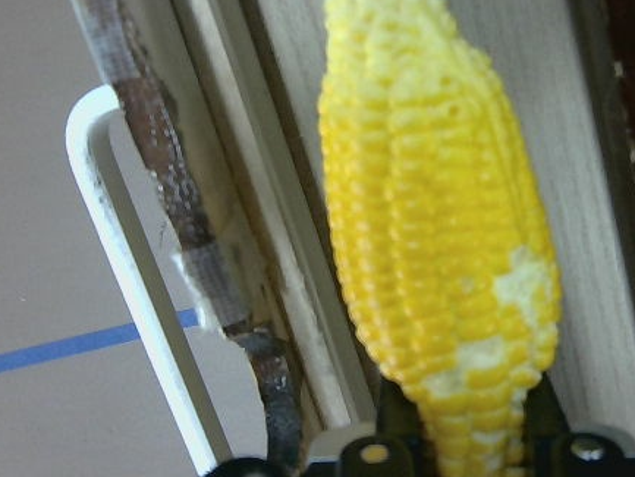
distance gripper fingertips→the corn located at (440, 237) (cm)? I'd put it at 5.7 cm.
